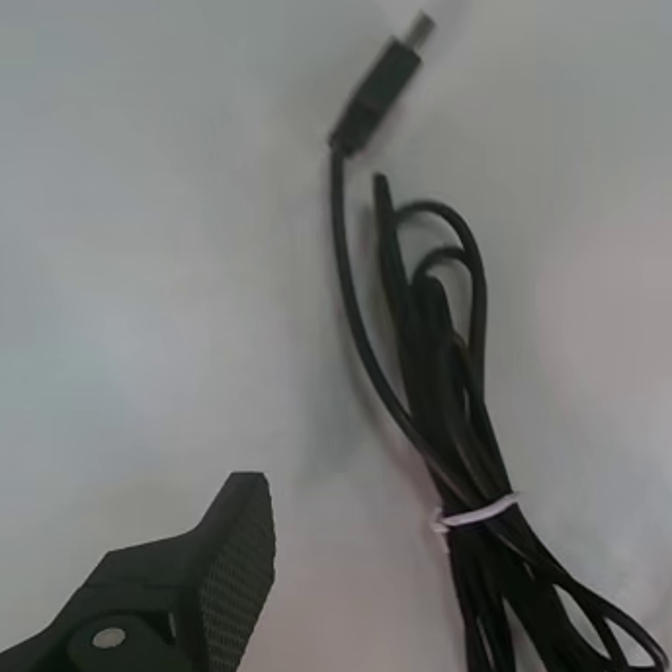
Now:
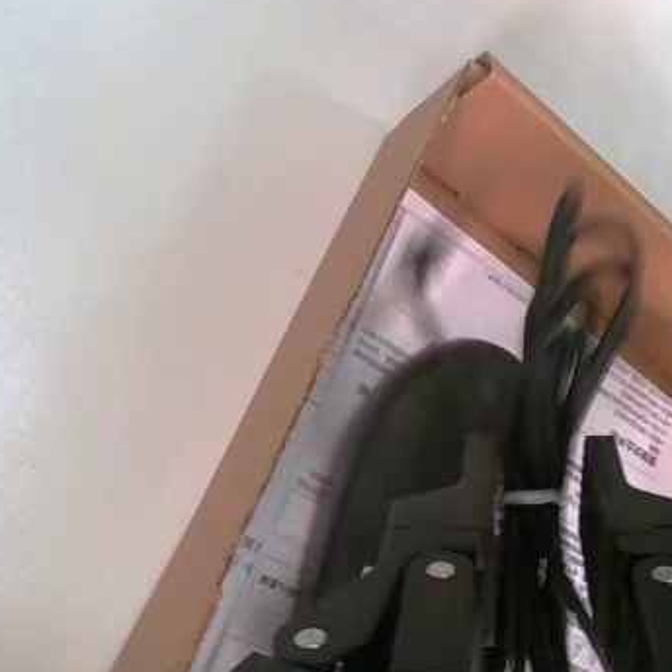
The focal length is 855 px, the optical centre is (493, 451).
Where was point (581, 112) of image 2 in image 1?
out of view
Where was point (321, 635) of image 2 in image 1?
on the gripper
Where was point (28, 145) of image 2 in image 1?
out of view
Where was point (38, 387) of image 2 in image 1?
out of view
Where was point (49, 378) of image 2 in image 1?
out of view
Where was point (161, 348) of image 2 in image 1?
out of view
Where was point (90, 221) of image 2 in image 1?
out of view
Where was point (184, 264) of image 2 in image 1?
out of view
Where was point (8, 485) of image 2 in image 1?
out of view
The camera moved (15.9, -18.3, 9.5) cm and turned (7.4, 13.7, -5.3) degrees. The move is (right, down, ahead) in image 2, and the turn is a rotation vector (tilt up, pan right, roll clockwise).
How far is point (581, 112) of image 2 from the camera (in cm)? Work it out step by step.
In image 1: out of view, so can't triangulate
Estimated depth ≈ 32.3 cm
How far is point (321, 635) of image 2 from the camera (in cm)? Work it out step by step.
In image 1: it moves with the camera, so can't triangulate
Estimated depth ≈ 10.0 cm
